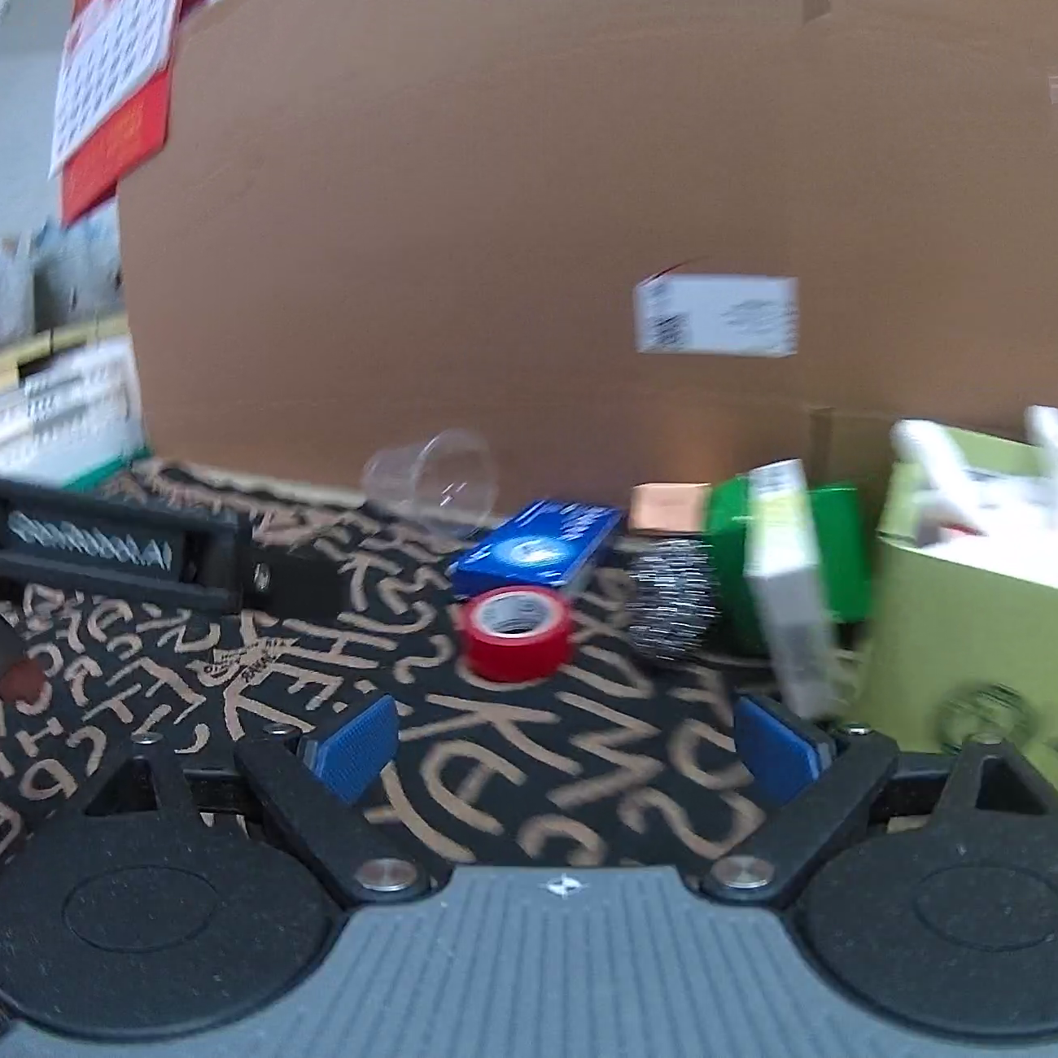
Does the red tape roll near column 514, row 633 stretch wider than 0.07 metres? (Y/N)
N
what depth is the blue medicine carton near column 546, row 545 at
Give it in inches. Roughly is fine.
Maybe 13 inches.
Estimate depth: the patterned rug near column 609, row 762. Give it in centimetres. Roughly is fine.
About 21 centimetres from the camera.
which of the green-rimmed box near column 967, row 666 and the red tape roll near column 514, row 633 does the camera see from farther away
The red tape roll is deeper.
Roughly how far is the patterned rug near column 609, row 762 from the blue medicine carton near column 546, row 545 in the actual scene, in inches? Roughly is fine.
That's roughly 5 inches.
